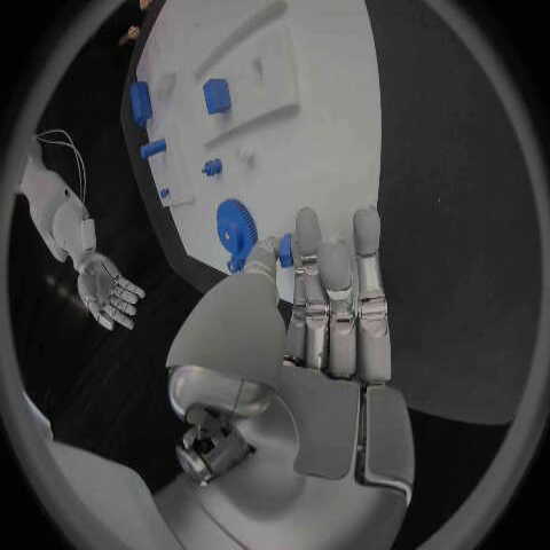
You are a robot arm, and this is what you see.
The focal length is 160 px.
Q1. Is point (320, 211) less than 6cm away from where the picture was taken? Return a boolean.
A1. False

Q2. What is the distance between the camera and point (148, 164)? Report lengths in centimetres.
A2. 27cm

Q3. how far away is point (213, 241) from the camera in this shot
Report lengths in centimetres.
A3. 24cm

Q4. Is point (328, 188) nearer to the camera than point (218, 252), or the other way round?
A4. Point (328, 188)

